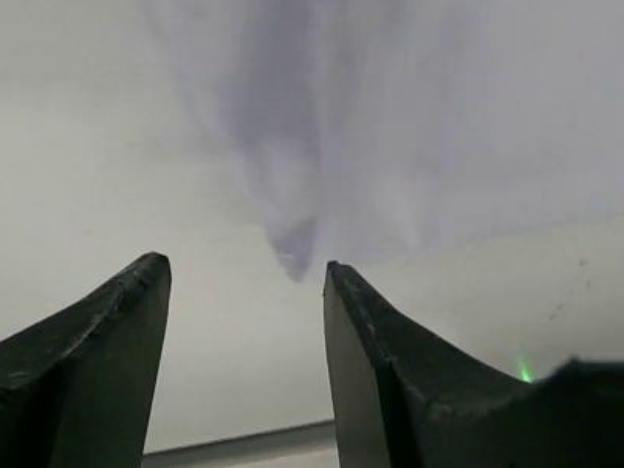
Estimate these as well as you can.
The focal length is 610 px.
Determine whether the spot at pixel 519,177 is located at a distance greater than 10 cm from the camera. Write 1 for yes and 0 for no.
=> 1
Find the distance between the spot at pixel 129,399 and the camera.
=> 11.3 cm.
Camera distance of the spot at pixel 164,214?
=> 22.5 cm.
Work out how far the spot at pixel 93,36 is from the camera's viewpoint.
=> 17.2 cm.
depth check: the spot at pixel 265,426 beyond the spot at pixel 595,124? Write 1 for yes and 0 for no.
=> 1
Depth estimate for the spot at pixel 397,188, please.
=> 22.1 cm.
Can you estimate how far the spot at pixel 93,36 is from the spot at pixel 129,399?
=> 11.1 cm.
